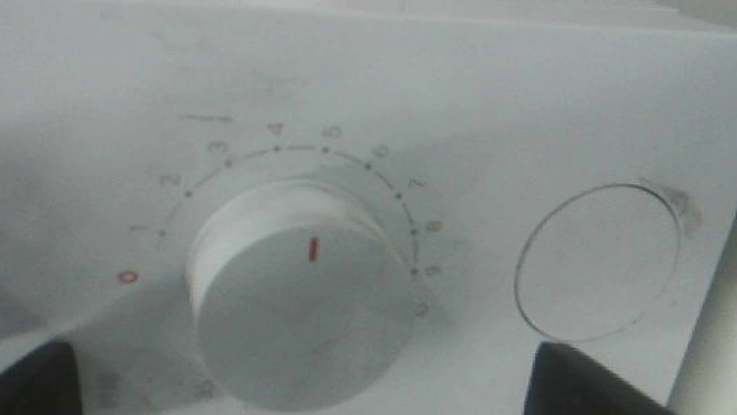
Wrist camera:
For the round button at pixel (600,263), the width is 3.5 centimeters.
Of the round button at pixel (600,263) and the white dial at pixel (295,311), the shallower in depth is the white dial.
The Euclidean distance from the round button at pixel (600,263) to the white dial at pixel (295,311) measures 6.7 centimeters.
